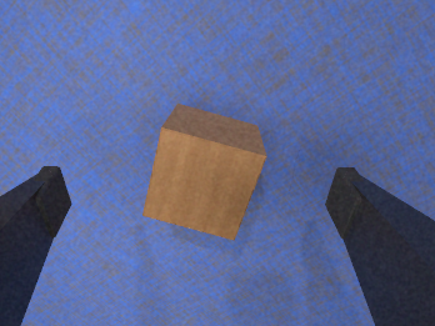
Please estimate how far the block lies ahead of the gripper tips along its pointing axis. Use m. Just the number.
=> 0.018
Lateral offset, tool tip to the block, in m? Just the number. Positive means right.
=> 0.003
